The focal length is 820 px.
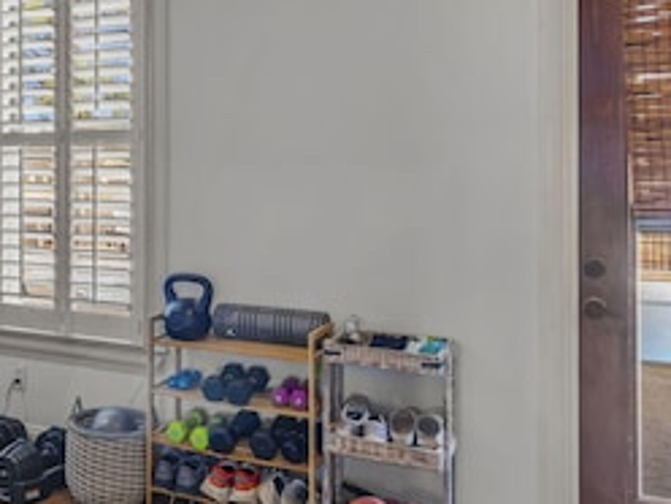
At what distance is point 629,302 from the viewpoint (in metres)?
3.12

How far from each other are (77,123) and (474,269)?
1.84 meters

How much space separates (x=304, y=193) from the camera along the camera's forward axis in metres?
3.35

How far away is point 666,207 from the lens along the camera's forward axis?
306 centimetres

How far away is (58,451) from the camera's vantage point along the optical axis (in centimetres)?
355

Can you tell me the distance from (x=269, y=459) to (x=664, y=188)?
1.66 metres

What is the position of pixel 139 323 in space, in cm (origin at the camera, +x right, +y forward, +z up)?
(-88, 361, -32)

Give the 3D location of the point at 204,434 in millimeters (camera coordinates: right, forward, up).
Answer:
(-530, 3271, -715)

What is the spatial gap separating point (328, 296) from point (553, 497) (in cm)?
102

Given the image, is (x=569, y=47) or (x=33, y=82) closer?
(x=569, y=47)

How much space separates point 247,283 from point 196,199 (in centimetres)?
42

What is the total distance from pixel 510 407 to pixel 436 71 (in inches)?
48.4

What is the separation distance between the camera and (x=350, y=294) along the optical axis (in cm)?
332

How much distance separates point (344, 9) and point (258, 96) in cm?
49

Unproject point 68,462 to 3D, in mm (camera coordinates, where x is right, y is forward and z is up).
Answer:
(-1121, 3373, -881)

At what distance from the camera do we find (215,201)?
3471 mm

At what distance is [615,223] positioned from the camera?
3104 mm

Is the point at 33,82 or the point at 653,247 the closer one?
the point at 653,247

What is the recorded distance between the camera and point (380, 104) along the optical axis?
3215 millimetres

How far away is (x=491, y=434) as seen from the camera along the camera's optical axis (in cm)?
321
